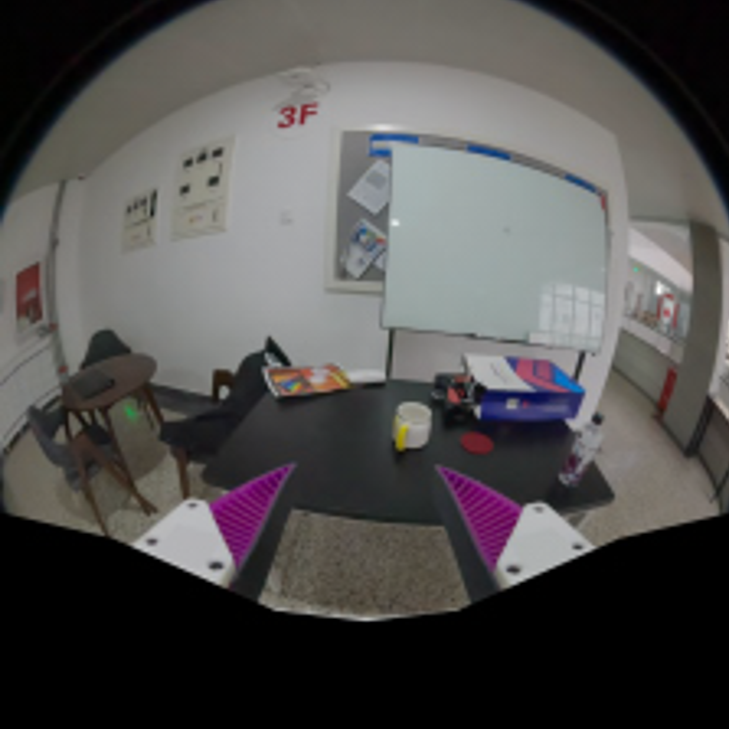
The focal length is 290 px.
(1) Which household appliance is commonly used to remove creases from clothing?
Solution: An iron
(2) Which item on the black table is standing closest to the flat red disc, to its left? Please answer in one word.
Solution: Mug
(3) How much distance separates the camera from the surface at (272, 416)?
Solution: Roughly 30.0 inches
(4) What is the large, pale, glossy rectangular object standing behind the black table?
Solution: A whiteboard
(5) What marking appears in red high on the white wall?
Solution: The marking "3F" is written in red on the wall.
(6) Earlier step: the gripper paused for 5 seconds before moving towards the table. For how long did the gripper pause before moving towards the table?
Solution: 5 seconds
(7) Give me the depth of the surface at (527, 152).
Solution: Roughly 45.4 inches
(8) The dark table at pixel (328, 456) or the surface at (201, 181): which one is farther away from the camera?
Solution: The surface at (201, 181)
